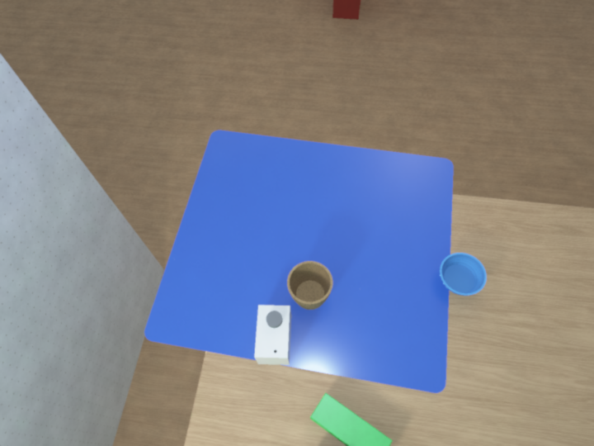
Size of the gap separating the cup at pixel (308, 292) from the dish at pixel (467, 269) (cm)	18
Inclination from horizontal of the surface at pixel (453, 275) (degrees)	0
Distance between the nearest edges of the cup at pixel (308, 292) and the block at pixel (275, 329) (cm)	1
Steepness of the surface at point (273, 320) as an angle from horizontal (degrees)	1
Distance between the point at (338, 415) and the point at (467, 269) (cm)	32
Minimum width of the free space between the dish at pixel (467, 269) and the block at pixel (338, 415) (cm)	24
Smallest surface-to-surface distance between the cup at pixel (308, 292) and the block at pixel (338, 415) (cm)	13
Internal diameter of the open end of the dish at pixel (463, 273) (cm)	7
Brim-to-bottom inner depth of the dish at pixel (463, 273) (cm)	2
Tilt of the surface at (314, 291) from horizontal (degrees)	0
